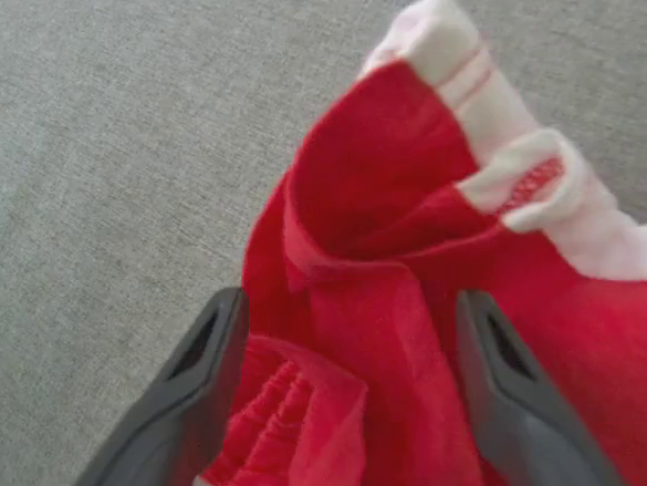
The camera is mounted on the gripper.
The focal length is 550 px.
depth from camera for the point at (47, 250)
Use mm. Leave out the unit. 227
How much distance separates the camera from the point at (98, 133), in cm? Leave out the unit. 24.2
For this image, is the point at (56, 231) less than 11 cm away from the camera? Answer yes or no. no
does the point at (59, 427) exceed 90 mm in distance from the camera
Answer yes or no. yes
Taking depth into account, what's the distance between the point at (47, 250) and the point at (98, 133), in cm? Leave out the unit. 5.4
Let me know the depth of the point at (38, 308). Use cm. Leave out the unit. 21.8
